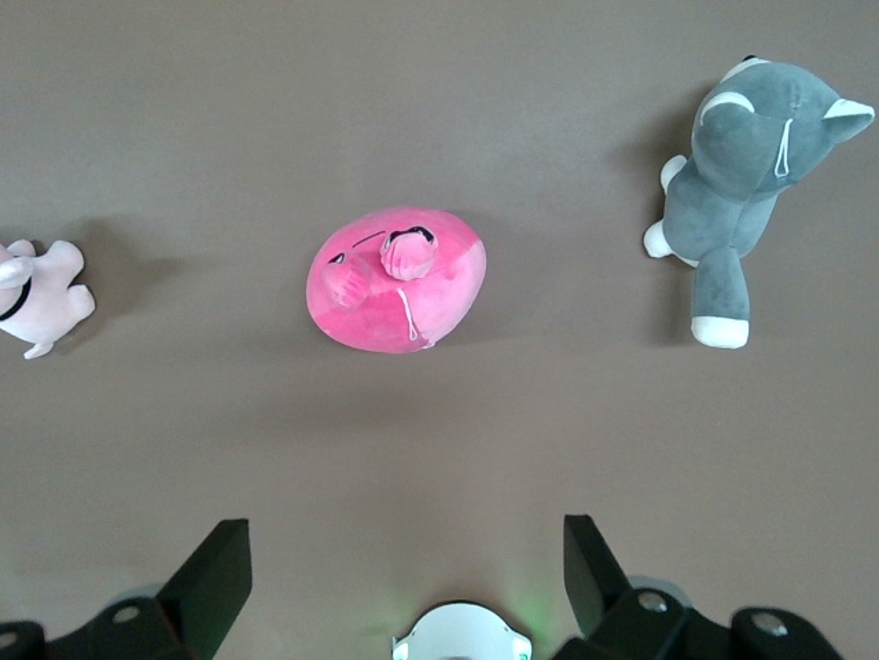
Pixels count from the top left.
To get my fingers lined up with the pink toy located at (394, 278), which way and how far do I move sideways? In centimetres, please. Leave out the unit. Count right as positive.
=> -2.9
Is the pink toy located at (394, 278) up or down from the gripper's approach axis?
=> up
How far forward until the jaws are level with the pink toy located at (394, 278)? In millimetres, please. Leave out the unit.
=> 324
